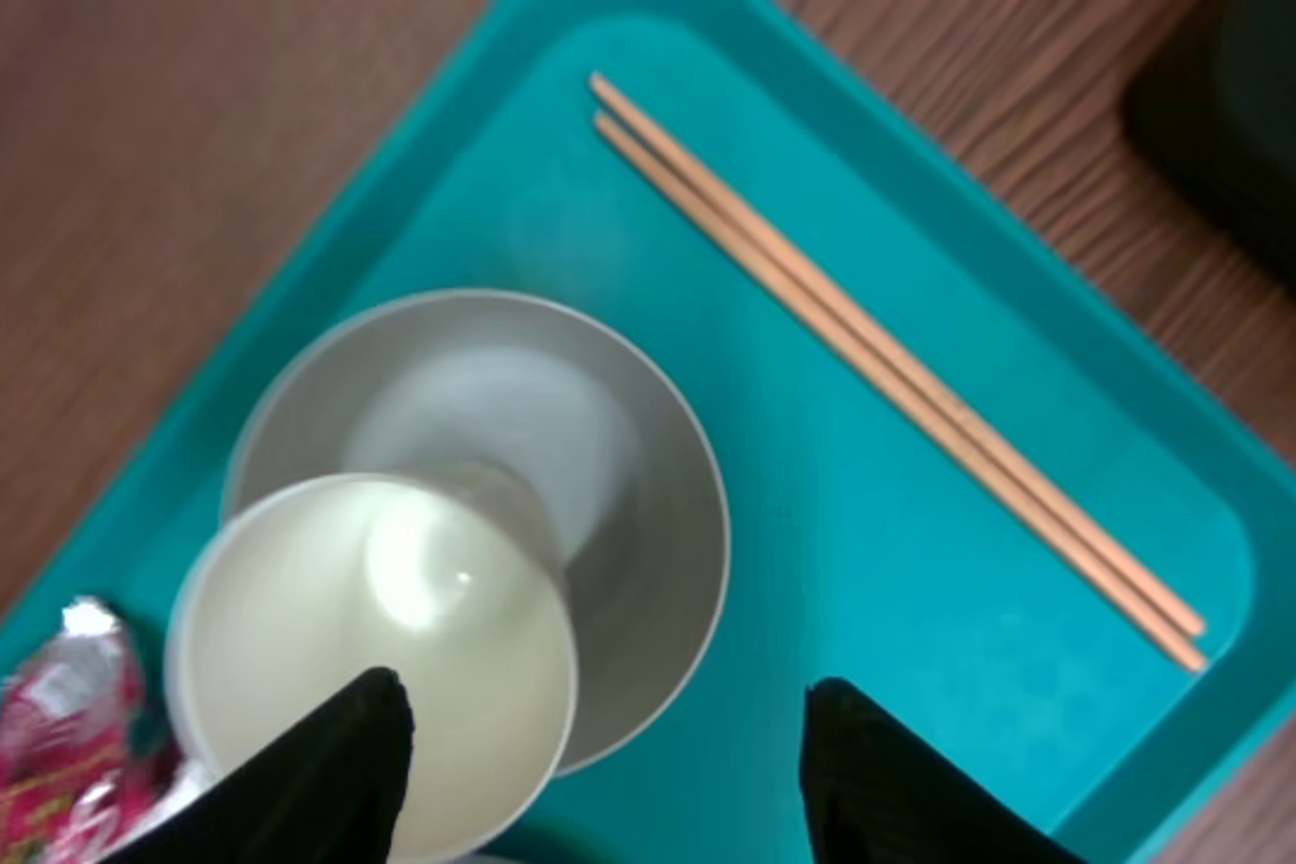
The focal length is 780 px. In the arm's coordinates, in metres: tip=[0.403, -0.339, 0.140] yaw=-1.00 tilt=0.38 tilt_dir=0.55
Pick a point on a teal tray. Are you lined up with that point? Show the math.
Teal tray: pixel (903, 596)
Spot straight below the gripper: (601, 516)
Offset right in the image ≈ 0.093 m
Offset up in the image ≈ -0.025 m
Image right, in the arm's axes = (cos(yaw), sin(yaw)) = (cos(-1.00), sin(-1.00)) = (0.540, -0.841)
Image up, in the arm's axes = (-sin(yaw), cos(yaw)) = (0.841, 0.540)
Move = offset right · image right + offset up · image up = 0.093 · (0.540, -0.841) + (-0.025) · (0.841, 0.540) = (0.029, -0.092) m
New position = tip + move = (0.403, -0.339) + (0.029, -0.092) = (0.432, -0.431) m
Length of the move = √(0.029² + (-0.092)²) = 0.096 m
Lined up (within 0.02 m)? 0.096 ≥ 0.02, so no
